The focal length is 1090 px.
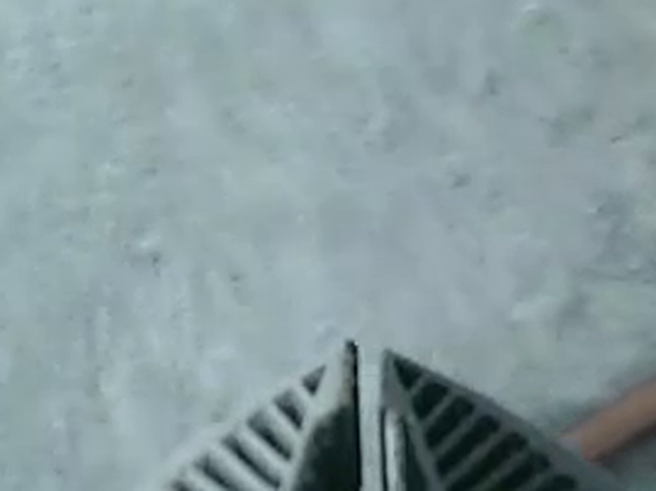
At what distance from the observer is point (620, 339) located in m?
0.230

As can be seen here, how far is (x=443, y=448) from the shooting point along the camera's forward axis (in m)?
0.110

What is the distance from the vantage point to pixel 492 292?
241 millimetres

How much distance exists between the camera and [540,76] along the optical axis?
27.1 centimetres

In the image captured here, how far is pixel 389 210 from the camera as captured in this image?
256 mm

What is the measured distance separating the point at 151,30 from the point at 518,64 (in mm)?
97

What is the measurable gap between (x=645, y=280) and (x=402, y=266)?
5.4cm

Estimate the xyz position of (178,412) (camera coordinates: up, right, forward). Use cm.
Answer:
(-3.5, -3.1, 23.9)

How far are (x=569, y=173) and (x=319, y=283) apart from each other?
6.4cm

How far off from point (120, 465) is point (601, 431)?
9.8 cm

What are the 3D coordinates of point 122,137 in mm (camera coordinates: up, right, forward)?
(27, -50, 279)

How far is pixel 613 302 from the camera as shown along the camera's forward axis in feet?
0.772

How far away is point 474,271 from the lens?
244 millimetres

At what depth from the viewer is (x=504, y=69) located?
0.274 metres

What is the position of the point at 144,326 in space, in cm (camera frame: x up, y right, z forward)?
(-1.8, -4.0, 25.0)

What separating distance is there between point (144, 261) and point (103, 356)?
0.079 feet

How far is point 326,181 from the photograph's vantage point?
0.862 feet

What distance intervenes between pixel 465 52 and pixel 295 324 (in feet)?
0.282
